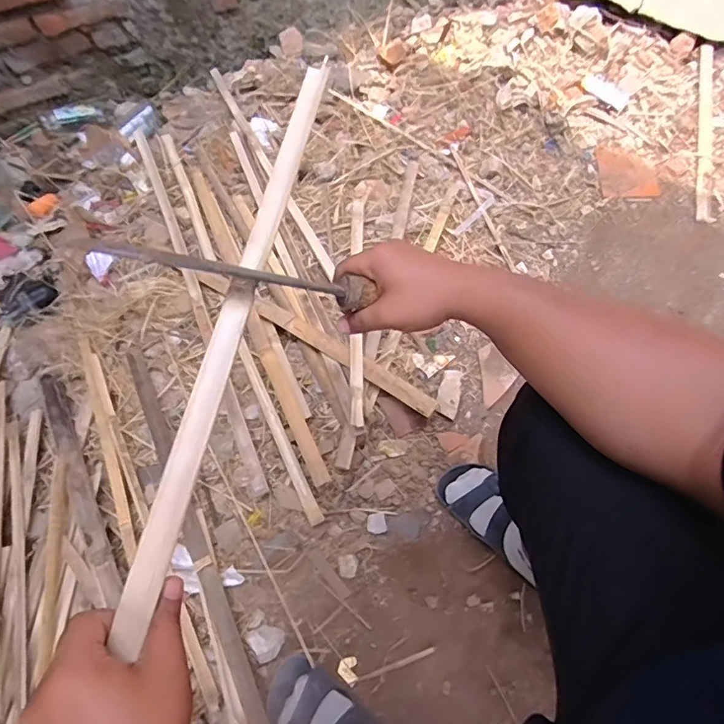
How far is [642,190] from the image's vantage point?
110.4cm

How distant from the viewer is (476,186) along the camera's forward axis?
1108 millimetres

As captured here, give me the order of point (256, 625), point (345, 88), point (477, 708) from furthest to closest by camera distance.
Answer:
point (345, 88) → point (256, 625) → point (477, 708)

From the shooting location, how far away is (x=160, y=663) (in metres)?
0.31

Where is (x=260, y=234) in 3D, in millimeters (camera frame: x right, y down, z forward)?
(-92, -116, 460)

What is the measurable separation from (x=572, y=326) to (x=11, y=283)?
114.6 cm

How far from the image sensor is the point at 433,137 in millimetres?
1185

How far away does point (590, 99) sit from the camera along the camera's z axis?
47.43 inches

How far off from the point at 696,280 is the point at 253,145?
1.03 metres

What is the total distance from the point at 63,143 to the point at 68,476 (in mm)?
910

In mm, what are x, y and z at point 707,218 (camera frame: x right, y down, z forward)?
(738, -306, 1026)

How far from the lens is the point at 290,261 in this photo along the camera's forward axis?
1.04 meters

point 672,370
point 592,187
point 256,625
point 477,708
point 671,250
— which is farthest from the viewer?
point 592,187

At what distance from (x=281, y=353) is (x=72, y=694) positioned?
26.90 inches

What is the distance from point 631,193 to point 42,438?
1311 millimetres

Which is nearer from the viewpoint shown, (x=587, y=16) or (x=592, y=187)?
(x=592, y=187)

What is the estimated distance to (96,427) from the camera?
0.89m

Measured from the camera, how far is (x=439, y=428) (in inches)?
34.56

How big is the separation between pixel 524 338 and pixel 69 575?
762mm

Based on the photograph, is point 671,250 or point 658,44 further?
point 658,44

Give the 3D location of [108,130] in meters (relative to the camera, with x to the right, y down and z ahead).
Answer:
(-0.628, -0.575, 1.274)

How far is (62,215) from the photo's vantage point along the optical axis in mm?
1143

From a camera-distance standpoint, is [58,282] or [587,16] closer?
[58,282]
